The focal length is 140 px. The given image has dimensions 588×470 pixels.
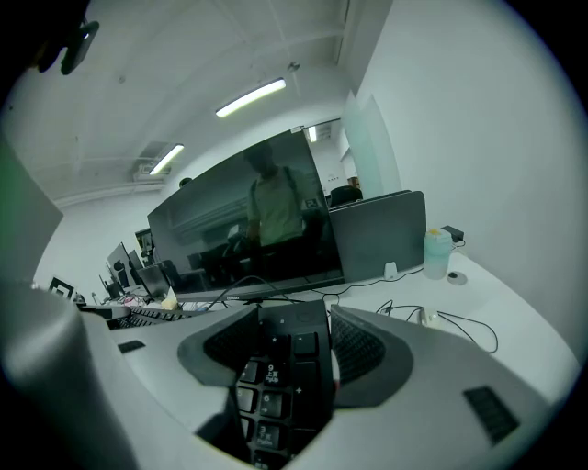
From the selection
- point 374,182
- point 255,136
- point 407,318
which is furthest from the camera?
point 255,136

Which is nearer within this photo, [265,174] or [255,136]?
[265,174]

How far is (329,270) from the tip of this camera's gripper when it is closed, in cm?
20.6

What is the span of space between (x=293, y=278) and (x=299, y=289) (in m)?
0.032

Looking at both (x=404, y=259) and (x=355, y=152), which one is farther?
(x=355, y=152)

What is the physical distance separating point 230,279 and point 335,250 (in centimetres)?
27.8

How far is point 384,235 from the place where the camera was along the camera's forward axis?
34.0cm

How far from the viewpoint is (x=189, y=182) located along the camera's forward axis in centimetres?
31.2

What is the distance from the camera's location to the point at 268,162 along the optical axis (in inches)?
10.63

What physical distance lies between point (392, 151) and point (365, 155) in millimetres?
613

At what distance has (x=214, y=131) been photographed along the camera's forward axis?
2.390 metres

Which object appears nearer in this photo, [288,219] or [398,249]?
[288,219]

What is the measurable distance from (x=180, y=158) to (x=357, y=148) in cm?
409.8

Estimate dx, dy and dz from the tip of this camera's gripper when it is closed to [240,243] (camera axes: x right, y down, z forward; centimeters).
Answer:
(-11.7, -3.8, 21.0)

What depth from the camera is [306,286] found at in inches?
12.12

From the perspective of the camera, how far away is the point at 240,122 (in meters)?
2.288

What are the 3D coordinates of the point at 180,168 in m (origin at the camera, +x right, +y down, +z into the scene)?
(-2.921, -1.803, 2.810)

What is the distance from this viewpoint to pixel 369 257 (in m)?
0.368

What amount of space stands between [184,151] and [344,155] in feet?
12.634

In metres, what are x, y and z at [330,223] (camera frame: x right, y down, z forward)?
(0.077, -0.028, 0.274)

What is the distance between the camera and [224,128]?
235.0cm

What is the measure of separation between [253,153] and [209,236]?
230mm

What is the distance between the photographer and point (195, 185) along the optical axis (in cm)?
31.1

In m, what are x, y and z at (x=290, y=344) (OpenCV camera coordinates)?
(-0.001, 0.083, 0.091)

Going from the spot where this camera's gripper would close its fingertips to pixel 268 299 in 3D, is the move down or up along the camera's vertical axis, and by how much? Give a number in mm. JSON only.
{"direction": "down", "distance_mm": 170}

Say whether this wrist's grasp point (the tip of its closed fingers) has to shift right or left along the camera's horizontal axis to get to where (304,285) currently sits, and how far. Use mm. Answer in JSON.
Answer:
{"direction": "right", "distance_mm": 35}

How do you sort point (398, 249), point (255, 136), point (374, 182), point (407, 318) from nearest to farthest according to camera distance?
point (407, 318) → point (398, 249) → point (374, 182) → point (255, 136)
